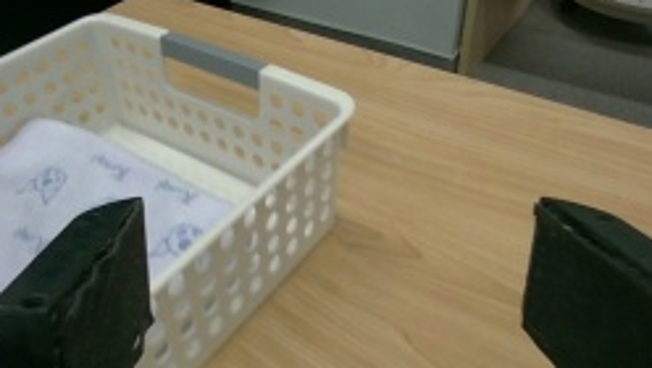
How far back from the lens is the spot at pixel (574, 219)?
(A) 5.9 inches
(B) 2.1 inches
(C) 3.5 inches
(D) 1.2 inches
C

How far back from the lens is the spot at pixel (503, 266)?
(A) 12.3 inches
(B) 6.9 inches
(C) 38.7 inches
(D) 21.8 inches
A

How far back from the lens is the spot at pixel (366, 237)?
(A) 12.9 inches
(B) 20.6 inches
A

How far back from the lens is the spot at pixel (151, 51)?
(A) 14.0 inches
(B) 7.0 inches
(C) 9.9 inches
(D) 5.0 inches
A

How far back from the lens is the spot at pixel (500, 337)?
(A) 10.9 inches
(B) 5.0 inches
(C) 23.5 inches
A

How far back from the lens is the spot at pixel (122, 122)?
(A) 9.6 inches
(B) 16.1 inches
B

